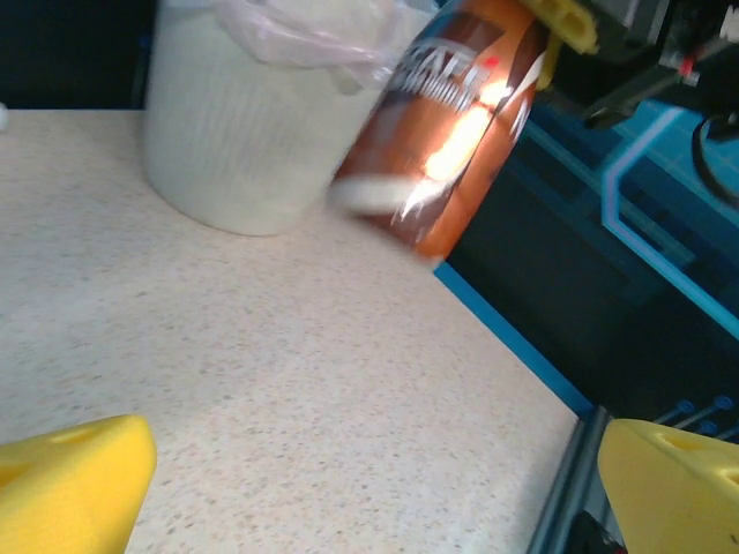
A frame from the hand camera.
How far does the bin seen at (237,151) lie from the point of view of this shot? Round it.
I'd say 18 in.
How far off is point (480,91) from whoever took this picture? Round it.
That's 6 in.
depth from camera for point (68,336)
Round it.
Estimated at 14 in.
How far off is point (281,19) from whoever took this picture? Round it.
Looks like 14 in.
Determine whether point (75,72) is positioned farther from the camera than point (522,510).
yep
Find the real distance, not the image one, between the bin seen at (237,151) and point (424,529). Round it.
The distance is about 16 in.
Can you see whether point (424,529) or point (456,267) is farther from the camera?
Point (456,267) is the more distant one.
